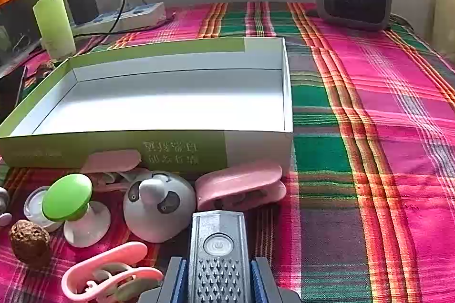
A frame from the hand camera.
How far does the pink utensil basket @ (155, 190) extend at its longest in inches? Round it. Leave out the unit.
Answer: pink utensil basket not visible
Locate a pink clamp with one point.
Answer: (242, 186)
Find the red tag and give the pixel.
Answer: not in this picture
